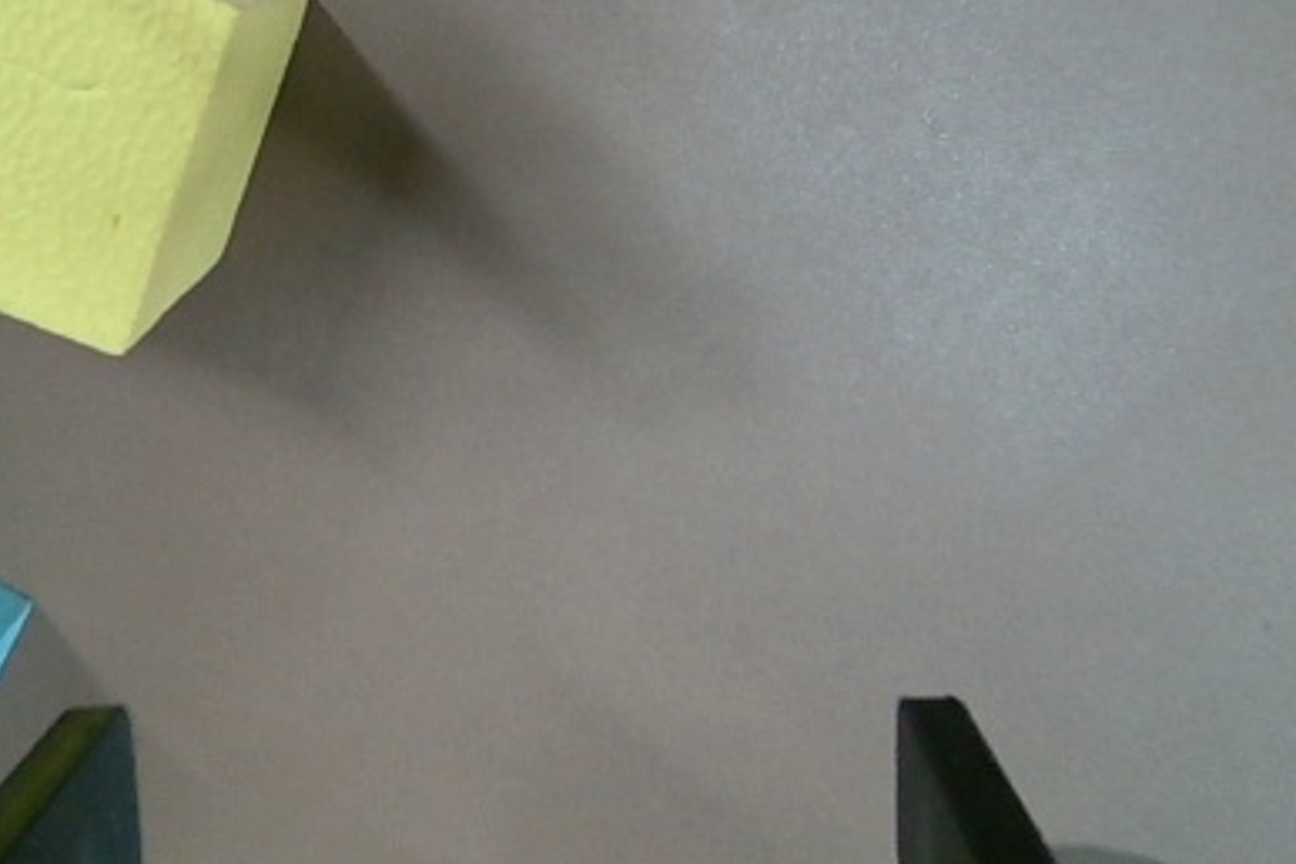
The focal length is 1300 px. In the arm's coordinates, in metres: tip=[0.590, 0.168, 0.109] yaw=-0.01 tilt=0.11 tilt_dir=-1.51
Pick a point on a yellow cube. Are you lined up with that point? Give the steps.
Yellow cube: pixel (35, 98)
Spot straight below the gripper: (543, 408)
Error right in the image ≈ -0.076 m
Error up in the image ≈ 0.073 m
Image right, in the arm's axes = (cos(yaw), sin(yaw)) = (cos(-0.01), sin(-0.01)) = (1.000, -0.010)
Image up, in the arm's axes = (-sin(yaw), cos(yaw)) = (0.010, 1.000)
Move = error right × image right + error up × image up = -0.076 × (1.000, -0.010) + 0.073 × (0.010, 1.000) = (-0.075, 0.074) m
New position = tip + move = (0.590, 0.168) + (-0.075, 0.074) = (0.515, 0.242) m
Distance to move = √((-0.075)² + 0.074²) = 0.105 m
Lined up (within 0.02 m)? 0.105 ≥ 0.02, so no
